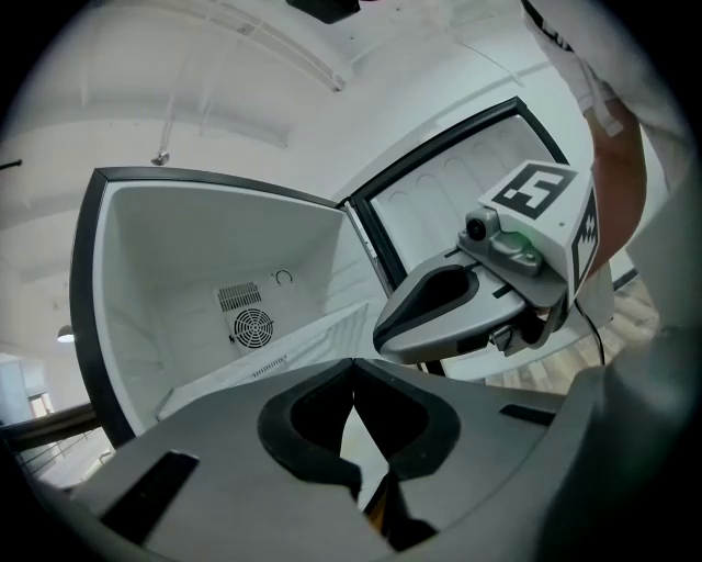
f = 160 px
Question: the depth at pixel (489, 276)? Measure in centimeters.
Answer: 9.7 cm.

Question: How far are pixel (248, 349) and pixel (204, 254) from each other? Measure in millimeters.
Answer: 191 mm.

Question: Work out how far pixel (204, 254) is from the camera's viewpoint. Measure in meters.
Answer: 0.218 m.

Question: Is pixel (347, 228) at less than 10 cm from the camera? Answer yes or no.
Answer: No.

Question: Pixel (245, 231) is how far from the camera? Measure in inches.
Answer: 9.3 in.

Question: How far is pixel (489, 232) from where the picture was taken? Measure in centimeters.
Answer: 9.7 cm.

